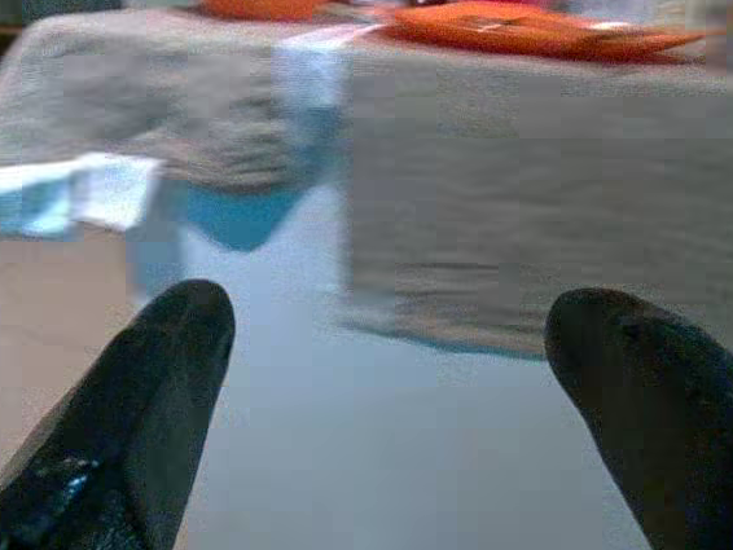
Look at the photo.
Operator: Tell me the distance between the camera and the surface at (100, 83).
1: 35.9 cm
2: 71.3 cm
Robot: 1: 35.9 cm
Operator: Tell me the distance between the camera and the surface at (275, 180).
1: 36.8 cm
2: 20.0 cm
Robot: 1: 36.8 cm
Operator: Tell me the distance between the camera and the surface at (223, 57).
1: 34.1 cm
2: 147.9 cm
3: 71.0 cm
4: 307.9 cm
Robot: 1: 34.1 cm
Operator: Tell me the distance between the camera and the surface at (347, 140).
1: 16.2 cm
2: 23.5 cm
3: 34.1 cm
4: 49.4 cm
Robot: 3: 34.1 cm
